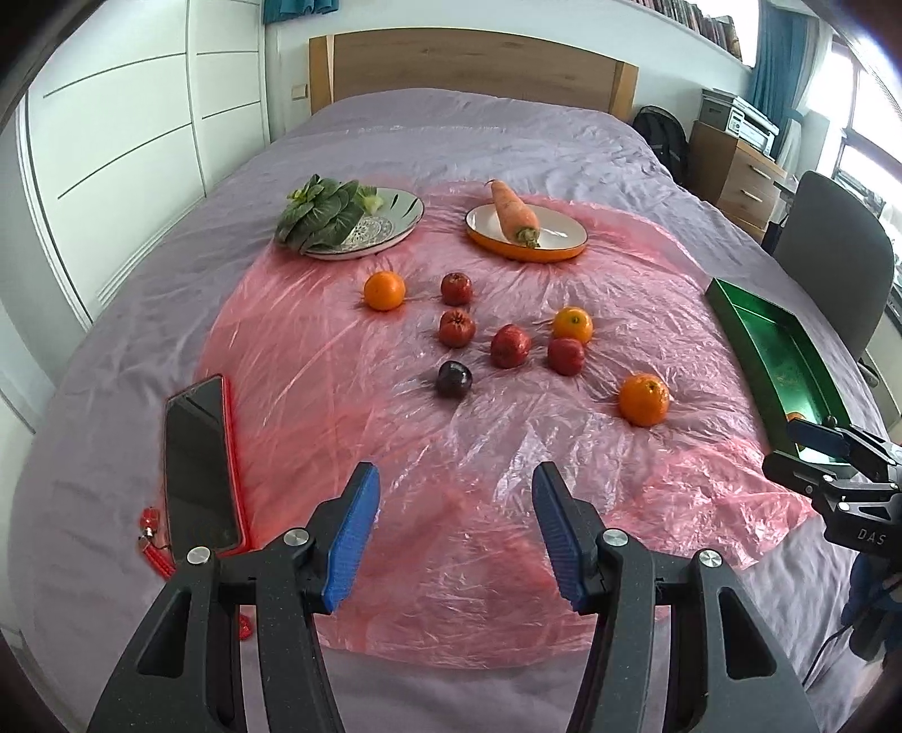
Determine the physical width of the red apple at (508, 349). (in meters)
0.032 m
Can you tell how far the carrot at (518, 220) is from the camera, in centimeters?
39.0 cm
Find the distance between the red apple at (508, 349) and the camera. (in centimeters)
27.5 cm
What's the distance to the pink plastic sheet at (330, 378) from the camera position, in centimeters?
25.6 cm
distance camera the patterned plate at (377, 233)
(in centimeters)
44.3 cm
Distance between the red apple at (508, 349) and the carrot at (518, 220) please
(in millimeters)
210 mm
